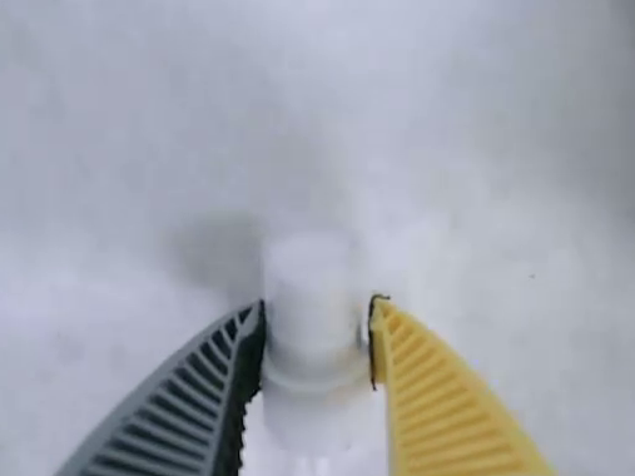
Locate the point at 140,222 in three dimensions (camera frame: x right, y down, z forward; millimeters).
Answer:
(-47, -4, 152)

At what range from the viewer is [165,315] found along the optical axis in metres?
0.159

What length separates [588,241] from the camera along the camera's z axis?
151 millimetres

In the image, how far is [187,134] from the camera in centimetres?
14.5

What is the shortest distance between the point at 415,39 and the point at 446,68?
1.1cm

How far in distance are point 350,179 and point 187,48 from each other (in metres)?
0.052

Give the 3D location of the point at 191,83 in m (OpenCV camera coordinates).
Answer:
(-0.032, -0.039, 0.142)

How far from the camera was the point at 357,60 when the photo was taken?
14.0 cm

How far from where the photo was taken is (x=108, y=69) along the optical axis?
0.141 m

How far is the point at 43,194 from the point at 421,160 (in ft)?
0.325

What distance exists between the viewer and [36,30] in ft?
0.456

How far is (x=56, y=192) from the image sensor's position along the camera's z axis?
150mm

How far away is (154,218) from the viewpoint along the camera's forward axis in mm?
151

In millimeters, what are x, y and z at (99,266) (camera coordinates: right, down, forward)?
(-59, 8, 155)

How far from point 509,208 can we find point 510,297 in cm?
2.5

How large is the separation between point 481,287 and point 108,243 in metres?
0.102

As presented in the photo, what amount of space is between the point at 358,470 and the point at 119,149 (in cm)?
11.5

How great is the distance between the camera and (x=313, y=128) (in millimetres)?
144
